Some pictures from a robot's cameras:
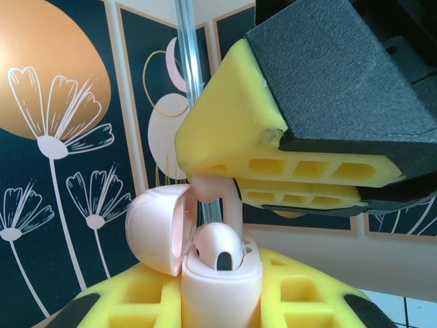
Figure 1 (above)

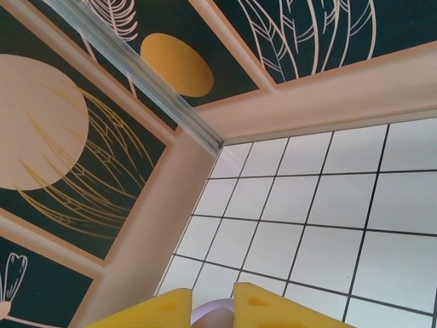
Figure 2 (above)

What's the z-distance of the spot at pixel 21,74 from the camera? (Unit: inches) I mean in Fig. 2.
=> 24.4 inches from the camera.
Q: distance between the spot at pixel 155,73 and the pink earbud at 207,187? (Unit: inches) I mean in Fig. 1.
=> Around 27.9 inches, point to point.
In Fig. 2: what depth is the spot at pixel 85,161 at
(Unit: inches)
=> 27.3 inches, roughly.
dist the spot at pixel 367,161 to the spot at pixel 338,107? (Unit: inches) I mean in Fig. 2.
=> Roughly 5.4 inches.
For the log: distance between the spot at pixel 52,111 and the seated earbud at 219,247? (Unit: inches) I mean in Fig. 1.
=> Close to 21.4 inches.
